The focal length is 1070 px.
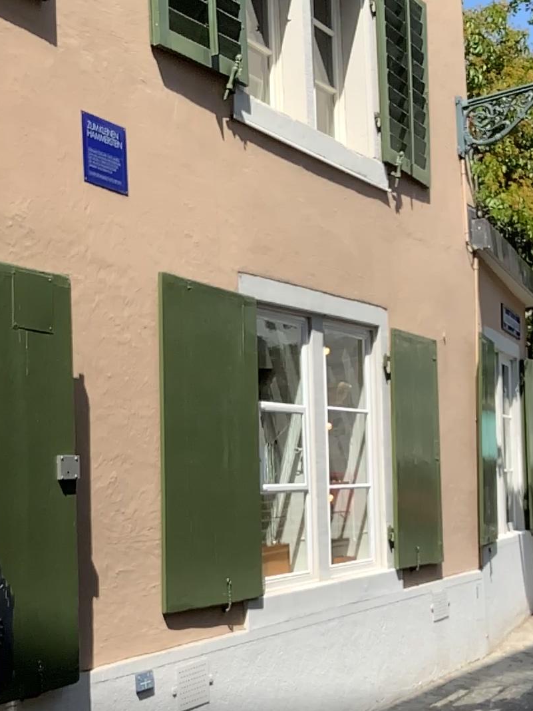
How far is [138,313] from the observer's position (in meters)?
4.55

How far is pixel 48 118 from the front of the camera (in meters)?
4.18

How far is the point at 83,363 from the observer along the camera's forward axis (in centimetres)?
420

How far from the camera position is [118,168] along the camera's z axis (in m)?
4.51

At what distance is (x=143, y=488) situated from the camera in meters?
4.47

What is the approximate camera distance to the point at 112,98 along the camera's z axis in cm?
457

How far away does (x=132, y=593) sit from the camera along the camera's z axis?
4.36 metres

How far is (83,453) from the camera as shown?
413cm
